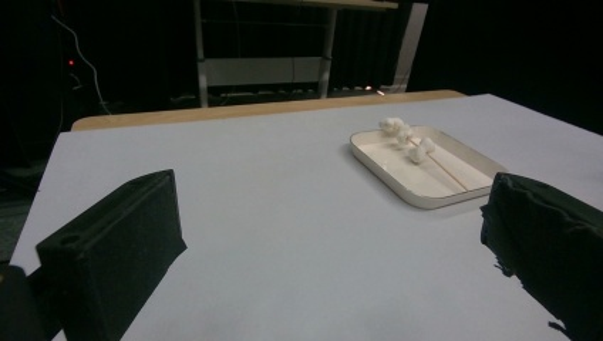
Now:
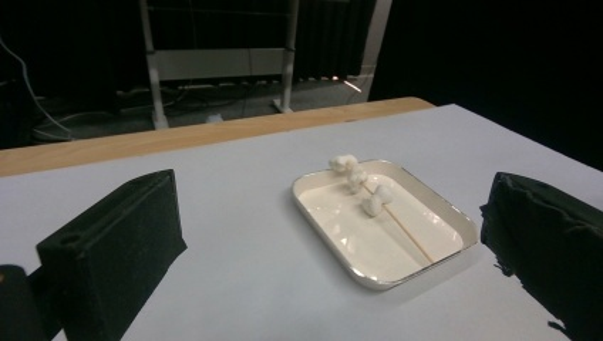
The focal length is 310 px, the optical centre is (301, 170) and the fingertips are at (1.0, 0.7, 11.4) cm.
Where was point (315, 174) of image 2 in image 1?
[367, 133]
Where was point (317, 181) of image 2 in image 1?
[370, 138]
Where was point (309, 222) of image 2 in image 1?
[365, 163]
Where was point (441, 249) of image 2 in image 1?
[478, 187]
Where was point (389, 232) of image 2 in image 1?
[432, 175]
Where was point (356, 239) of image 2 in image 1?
[405, 177]
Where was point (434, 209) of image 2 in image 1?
[472, 162]
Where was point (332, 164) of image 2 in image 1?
[381, 124]
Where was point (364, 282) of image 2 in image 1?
[415, 200]
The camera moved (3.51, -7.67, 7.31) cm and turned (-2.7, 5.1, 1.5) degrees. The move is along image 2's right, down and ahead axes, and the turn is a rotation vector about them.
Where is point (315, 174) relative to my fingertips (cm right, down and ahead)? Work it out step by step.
Match in image 1: (367, 133)
Lens distortion: small
Corrected for the turn = (367, 133) rotated by (2.7, -5.1, -1.5) degrees = (338, 117)
Disparity in y = 117 − 174 = -57 px
Pixels from centre = 117 − 170 = -53 px
Depth = (focal length × move down − pixels from centre × move ahead) / disparity = (310 × (-7.67) − (-53) × 7.31) / (-57) = (-2377.7 − (-387.43)) / (-57) = -1990.27 / (-57) = 34.9 cm
Right of the camera ≈ 1.5 cm
Down from the camera ≈ 0.3 cm
From the fingertips = (right, down, depth) − fingertips = (1.5, 0.3, 34.9) − (1.0, 0.7, 11.4) = (0.5, -0.4, 23.5) cm
Would closing now pinch that exact spot? no
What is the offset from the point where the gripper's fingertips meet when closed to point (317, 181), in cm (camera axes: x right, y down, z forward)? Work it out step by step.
Match in image 1: (370, 138)
Lens distortion: small
Corrected for the turn = (370, 138) rotated by (2.7, -5.1, -1.5) degrees = (341, 122)
Disparity in y = 122 − 181 = -59 px
Pixels from centre = 122 − 170 = -48 px
Depth = (focal length × move down − pixels from centre × move ahead) / disparity = (310 × (-7.67) − (-48) × 7.31) / (-59) = (-2377.7 − (-350.88)) / (-59) = -2026.82 / (-59) = 34.4 cm
Right of the camera = (x − centre x) × depth / focal length = (317 − 301) × 34.4 / 310 = 1.8 cm
Down from the camera = (y − centre y) × depth / focal length = (181 − 170) × 34.4 / 310 = 1.2 cm
From the fingertips = (right, down, depth) − fingertips = (1.8, 1.2, 34.4) − (1.0, 0.7, 11.4) = (0.8, 0.5, 23.0) cm
Would closing now pinch that exact spot? no
